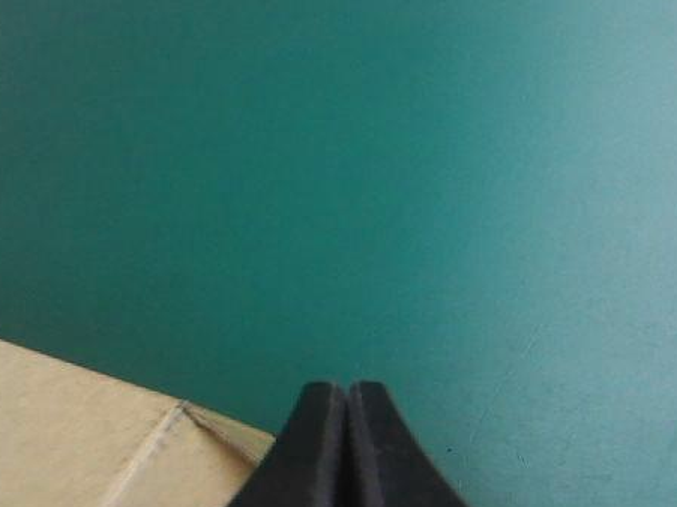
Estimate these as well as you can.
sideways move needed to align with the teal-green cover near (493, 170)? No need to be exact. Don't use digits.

ninety-four millimetres right

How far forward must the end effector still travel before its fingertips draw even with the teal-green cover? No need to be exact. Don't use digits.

three hundred thirty-seven millimetres

